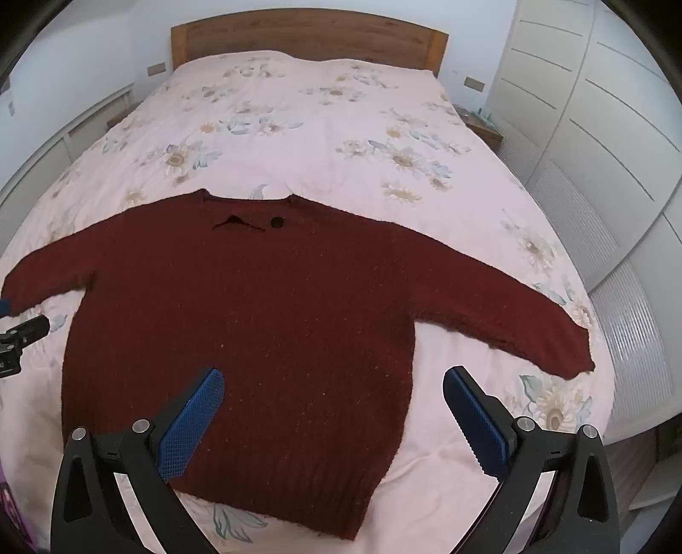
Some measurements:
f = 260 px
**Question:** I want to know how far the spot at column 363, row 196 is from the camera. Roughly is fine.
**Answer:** That's 46 centimeters.

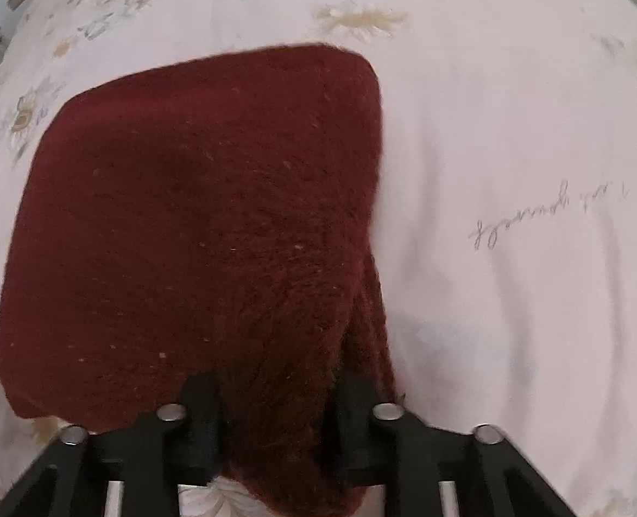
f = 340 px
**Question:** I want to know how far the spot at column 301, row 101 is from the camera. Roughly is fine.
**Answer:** That's 13 centimeters.

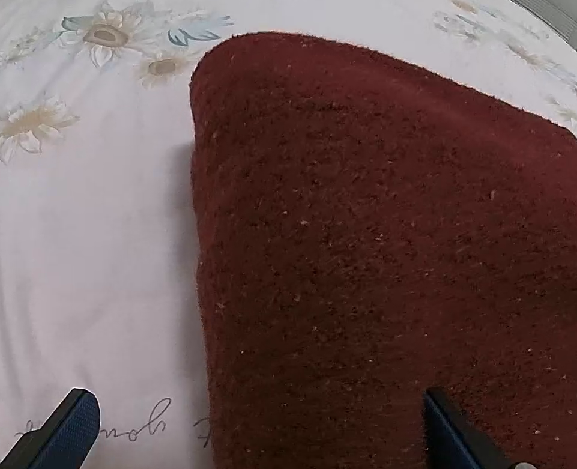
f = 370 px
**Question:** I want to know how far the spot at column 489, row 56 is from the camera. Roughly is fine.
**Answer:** That's 38 centimeters.

